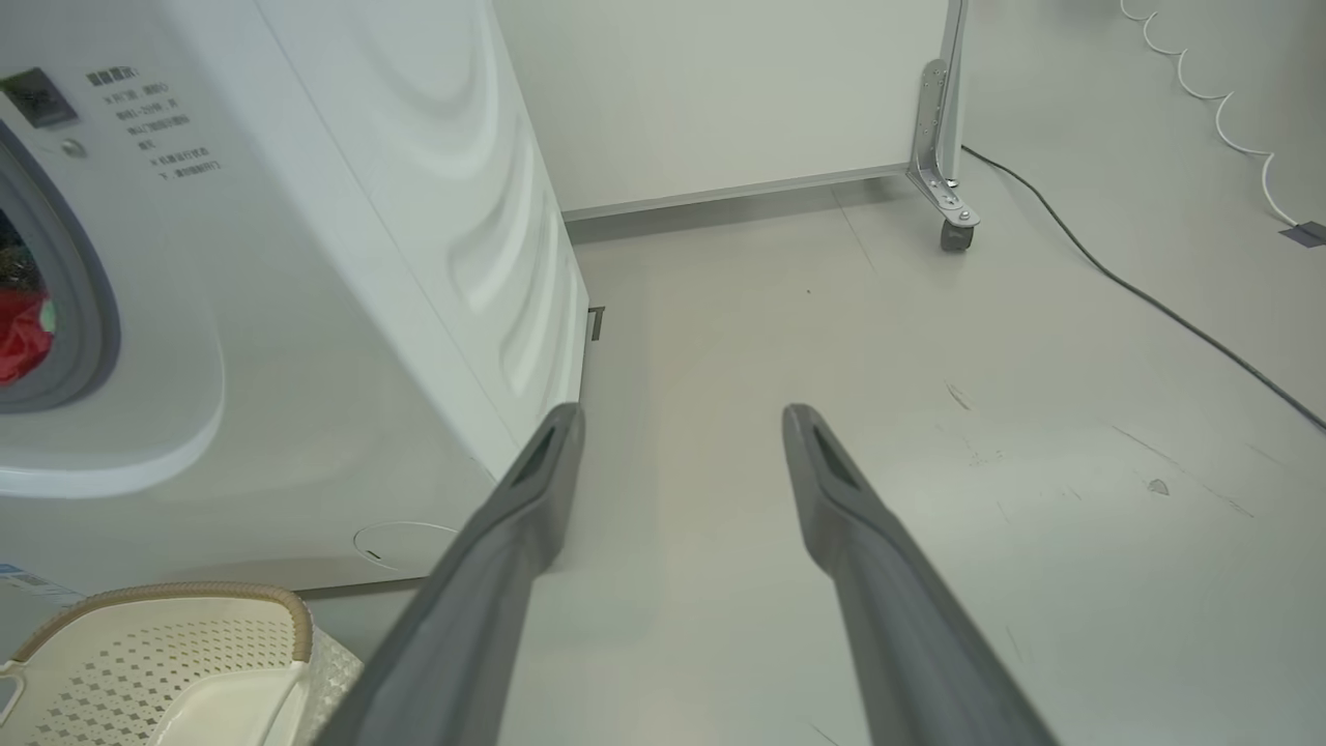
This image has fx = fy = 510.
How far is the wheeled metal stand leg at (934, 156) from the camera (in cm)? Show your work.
True size ≈ 24.1 cm
Edge pixels: (921, 88), (954, 251)
Size in pixels = √((954 - 921)² + (251 - 88)²) = 166 px
Distance = focal length · true size / size in pixels = 510 · 24.1 / 166 = 74.0 cm
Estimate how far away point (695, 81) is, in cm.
69.3
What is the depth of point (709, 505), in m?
0.506
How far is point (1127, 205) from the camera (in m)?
0.746
